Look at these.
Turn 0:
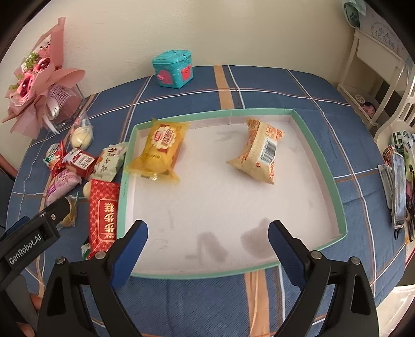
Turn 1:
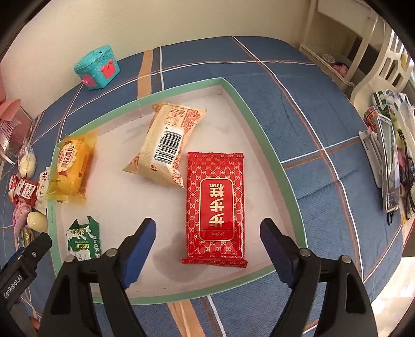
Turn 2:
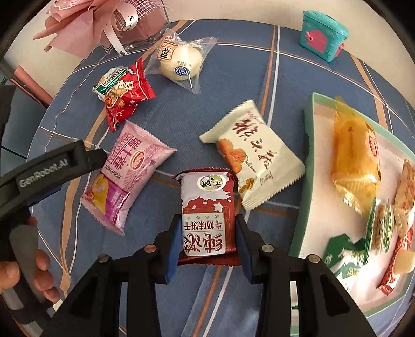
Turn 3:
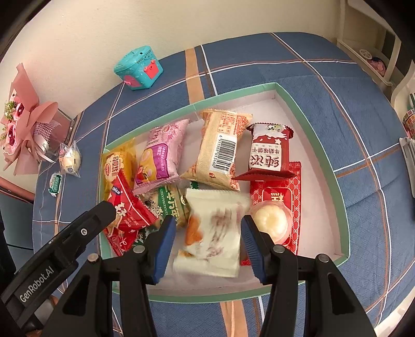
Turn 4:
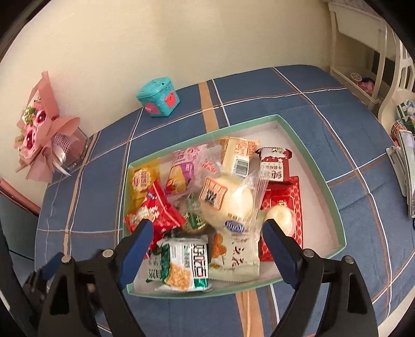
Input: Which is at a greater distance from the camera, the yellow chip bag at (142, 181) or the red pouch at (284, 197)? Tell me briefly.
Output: Probably the yellow chip bag.
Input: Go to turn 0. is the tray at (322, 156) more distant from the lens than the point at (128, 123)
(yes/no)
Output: No.
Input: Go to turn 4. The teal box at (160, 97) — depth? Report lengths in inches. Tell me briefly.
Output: About 13.1 inches.
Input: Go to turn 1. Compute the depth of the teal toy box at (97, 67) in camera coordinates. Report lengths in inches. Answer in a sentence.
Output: It's about 8.2 inches away.
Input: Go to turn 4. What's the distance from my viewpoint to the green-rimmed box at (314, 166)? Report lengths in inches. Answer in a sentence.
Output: I'd say 7.2 inches.
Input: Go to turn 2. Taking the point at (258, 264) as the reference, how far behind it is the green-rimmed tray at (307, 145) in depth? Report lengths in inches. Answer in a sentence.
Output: The green-rimmed tray at (307, 145) is 2.3 inches farther back.
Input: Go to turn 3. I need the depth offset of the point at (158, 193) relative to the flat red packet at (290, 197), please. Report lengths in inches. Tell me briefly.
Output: by 1.0 inches
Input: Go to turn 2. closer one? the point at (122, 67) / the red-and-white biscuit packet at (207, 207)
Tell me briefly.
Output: The red-and-white biscuit packet at (207, 207), I think.
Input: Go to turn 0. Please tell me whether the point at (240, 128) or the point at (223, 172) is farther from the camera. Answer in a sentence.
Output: The more distant is the point at (240, 128).
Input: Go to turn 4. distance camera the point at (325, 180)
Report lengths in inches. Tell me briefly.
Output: 7.5 inches, roughly.
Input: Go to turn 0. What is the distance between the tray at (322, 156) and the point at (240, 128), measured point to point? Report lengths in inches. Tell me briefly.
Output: Straight line: 5.8 inches.
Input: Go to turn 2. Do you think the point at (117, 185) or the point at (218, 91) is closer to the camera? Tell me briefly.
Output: The point at (117, 185), it seems.
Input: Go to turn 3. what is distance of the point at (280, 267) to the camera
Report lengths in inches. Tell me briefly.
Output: About 2.4 inches from the camera.
